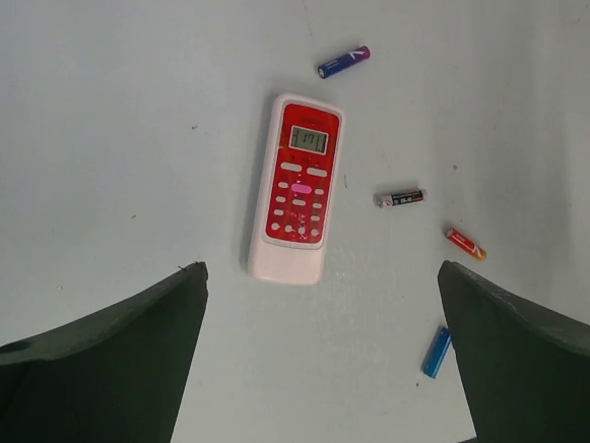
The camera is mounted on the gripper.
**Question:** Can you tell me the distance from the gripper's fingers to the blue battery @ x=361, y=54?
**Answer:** around 8.3 in

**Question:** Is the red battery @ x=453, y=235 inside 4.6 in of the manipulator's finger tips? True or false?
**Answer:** false

